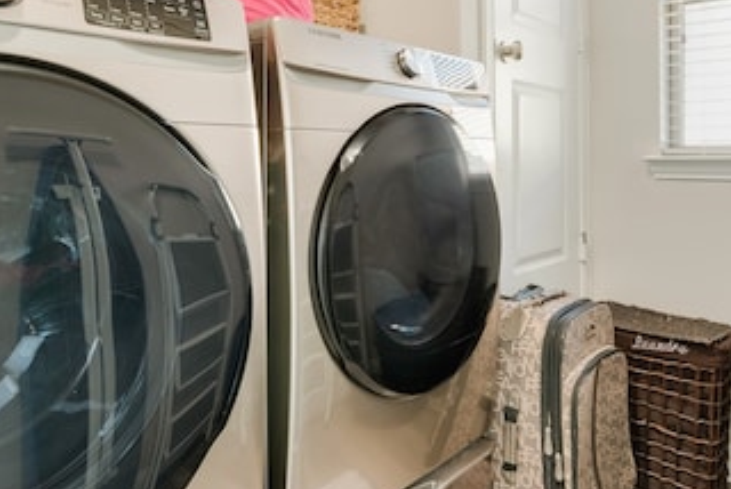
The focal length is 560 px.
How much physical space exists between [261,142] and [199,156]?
0.49 feet

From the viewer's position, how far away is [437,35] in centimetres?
143

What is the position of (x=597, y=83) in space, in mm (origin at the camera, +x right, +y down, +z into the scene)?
(823, -578, 1911)

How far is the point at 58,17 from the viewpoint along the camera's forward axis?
0.56 meters

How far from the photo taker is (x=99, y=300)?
0.61 m

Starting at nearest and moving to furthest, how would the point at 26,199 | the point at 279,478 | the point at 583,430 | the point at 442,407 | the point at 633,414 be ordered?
1. the point at 26,199
2. the point at 279,478
3. the point at 442,407
4. the point at 583,430
5. the point at 633,414

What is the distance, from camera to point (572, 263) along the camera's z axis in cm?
195

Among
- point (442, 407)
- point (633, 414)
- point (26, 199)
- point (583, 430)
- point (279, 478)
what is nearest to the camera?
point (26, 199)

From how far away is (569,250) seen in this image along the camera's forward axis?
1.93m

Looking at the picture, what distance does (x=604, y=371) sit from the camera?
1411 mm

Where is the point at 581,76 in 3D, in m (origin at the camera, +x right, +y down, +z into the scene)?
(0.76, -0.60, 1.90)

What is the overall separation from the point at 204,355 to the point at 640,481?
4.66 ft

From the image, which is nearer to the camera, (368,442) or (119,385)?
(119,385)

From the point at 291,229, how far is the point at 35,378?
1.11 ft

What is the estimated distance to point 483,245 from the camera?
3.67 feet

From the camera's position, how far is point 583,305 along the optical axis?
4.63ft

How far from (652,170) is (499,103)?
0.68 metres

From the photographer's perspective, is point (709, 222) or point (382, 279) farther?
point (709, 222)

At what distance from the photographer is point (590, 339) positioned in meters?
1.38

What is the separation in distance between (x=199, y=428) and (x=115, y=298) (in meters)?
0.20

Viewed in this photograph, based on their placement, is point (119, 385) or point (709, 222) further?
point (709, 222)

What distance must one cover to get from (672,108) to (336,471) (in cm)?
159

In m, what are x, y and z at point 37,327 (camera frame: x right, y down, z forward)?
(-0.32, 0.07, 0.57)
